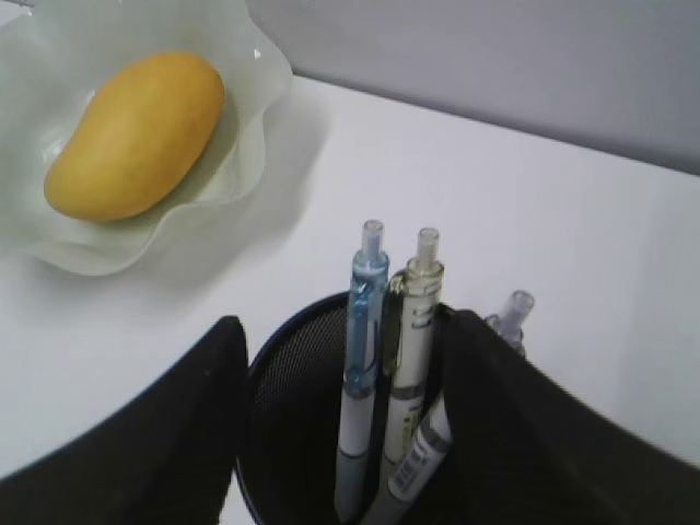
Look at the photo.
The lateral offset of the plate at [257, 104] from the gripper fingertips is 4.7 cm to the left.
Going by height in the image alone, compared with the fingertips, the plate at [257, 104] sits higher.
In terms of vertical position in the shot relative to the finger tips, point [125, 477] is further down.
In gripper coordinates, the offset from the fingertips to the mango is 10.6 cm to the left, 0.8 cm up and 17.9 cm forward.
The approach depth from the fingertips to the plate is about 21.2 cm.
